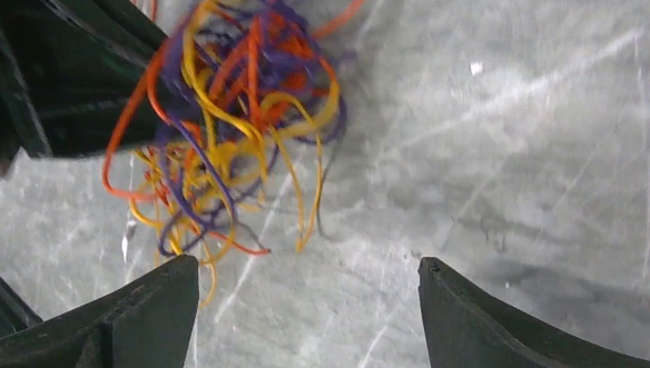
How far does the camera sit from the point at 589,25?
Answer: 14.3 centimetres
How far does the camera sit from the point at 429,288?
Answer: 13.1 centimetres
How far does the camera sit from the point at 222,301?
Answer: 25.6 centimetres
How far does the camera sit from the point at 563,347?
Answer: 7.7 centimetres
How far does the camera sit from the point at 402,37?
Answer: 18.2 centimetres
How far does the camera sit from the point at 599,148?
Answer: 14.2 centimetres
